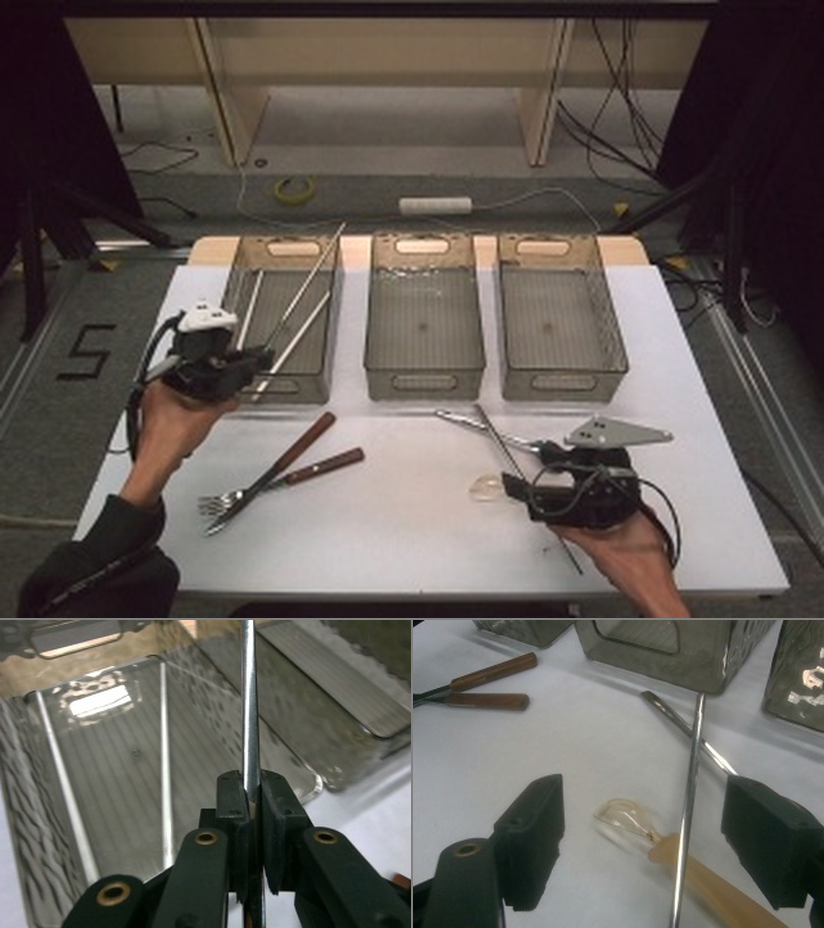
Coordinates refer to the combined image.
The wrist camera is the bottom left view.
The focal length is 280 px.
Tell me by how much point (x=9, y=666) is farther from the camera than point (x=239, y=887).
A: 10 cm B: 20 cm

B

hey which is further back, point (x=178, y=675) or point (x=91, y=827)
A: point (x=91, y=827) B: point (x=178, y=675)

B

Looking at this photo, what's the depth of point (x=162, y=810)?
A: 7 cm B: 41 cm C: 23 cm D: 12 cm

C

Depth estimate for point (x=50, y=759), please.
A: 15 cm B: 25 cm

B

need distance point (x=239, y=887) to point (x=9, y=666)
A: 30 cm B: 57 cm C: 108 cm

A

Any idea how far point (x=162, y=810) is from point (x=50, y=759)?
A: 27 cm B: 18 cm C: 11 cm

C

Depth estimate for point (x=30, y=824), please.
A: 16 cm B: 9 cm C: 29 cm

A

